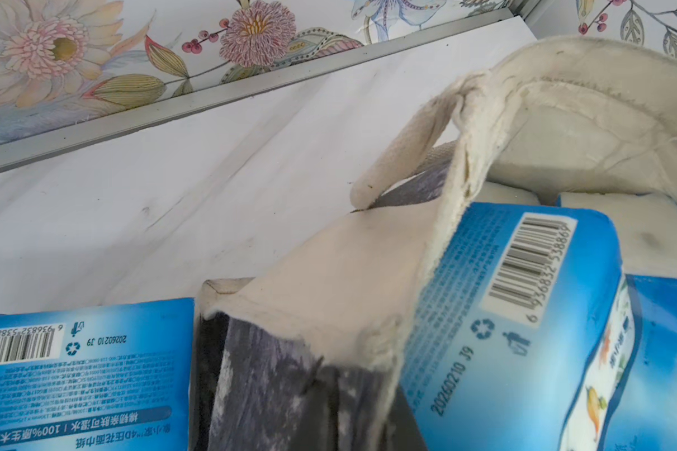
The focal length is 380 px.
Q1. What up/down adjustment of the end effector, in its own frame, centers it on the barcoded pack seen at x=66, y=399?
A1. Down by 5.0 in

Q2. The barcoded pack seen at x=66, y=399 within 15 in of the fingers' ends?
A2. Yes

